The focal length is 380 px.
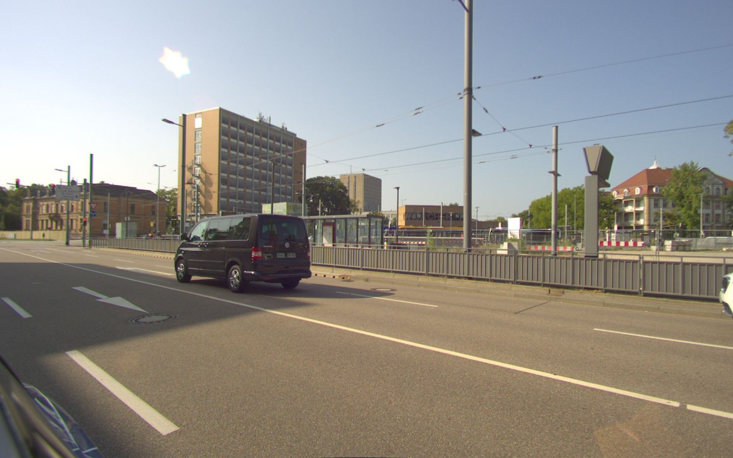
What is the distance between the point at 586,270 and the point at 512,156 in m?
12.7

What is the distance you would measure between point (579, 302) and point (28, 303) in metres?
12.2

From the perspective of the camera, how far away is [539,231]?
60606 mm

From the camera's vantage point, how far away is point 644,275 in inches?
341

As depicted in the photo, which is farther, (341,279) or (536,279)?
(341,279)

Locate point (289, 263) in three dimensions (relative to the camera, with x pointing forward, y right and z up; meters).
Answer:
(8.65, -1.63, -0.79)

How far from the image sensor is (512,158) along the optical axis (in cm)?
2090

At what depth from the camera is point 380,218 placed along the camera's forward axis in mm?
26910

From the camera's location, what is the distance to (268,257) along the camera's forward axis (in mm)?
8516

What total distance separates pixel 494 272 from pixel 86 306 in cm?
994

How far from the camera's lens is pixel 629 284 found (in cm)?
884

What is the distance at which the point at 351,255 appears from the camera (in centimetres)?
1461

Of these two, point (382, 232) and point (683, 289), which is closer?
point (683, 289)

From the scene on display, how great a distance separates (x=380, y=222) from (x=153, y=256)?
17435 mm

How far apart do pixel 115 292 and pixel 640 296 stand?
1239 centimetres

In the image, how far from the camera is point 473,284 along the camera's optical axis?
11.2 m

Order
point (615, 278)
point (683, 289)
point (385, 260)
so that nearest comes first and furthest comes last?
point (683, 289) → point (615, 278) → point (385, 260)

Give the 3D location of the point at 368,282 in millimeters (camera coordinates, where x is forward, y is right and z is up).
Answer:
(13220, 273, -1840)

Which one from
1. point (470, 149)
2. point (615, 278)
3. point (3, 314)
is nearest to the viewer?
point (3, 314)

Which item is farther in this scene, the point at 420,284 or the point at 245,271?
the point at 420,284

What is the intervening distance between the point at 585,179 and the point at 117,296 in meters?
11.6

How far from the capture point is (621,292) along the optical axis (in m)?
9.28

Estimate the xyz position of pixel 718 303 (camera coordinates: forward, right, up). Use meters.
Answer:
(7.93, 7.45, -1.52)
